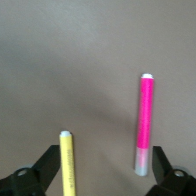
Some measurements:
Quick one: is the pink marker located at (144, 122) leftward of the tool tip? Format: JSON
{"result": false}

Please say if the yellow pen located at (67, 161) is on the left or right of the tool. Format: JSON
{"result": "left"}

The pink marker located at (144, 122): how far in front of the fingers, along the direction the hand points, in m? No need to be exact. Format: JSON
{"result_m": 0.06}

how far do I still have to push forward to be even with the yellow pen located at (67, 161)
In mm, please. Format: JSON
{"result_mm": 65}

